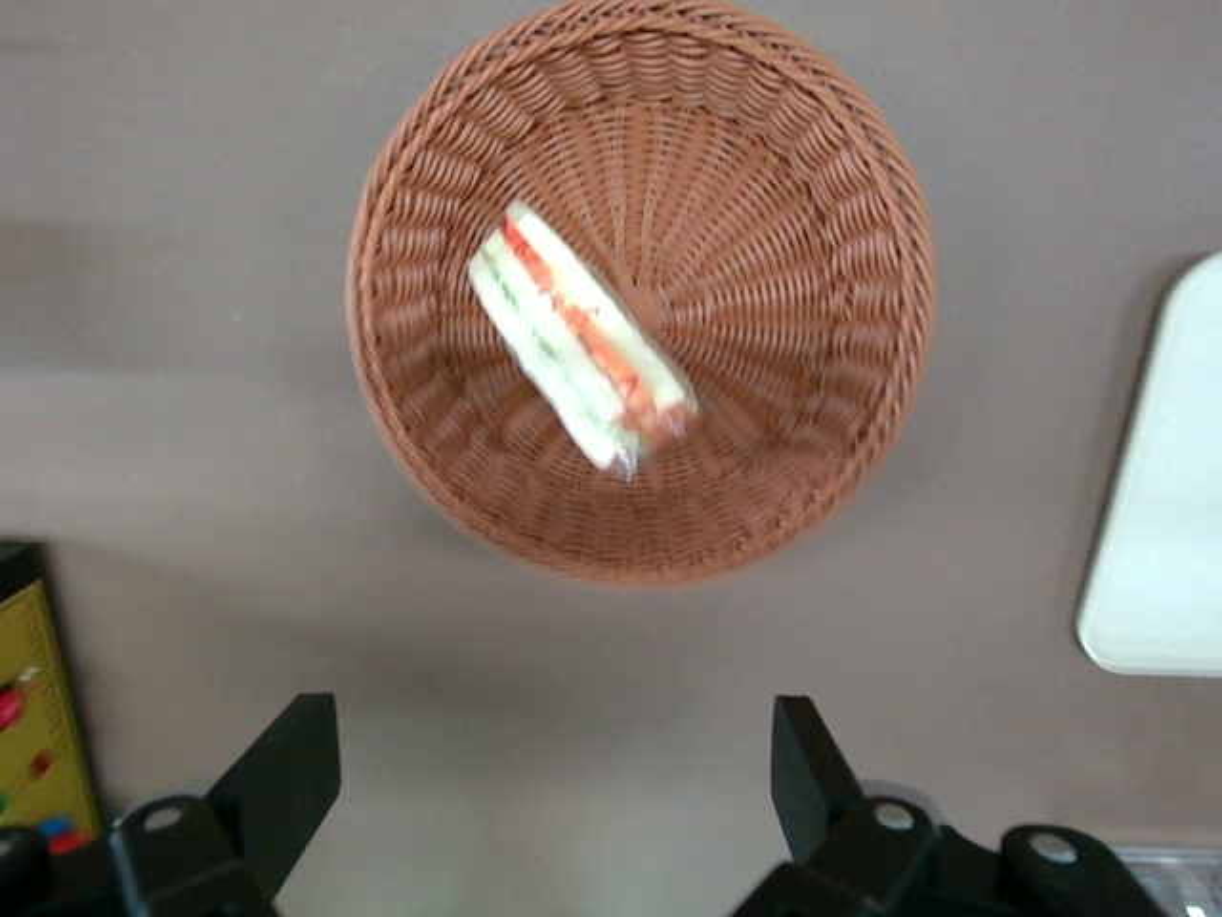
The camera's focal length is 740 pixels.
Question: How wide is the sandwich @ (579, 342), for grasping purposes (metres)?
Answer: 0.052 metres

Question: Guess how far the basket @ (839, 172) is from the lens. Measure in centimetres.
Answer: 36.3 centimetres

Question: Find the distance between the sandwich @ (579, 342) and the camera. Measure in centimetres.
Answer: 32.9 centimetres

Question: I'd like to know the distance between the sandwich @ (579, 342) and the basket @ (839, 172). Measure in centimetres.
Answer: 15.8 centimetres

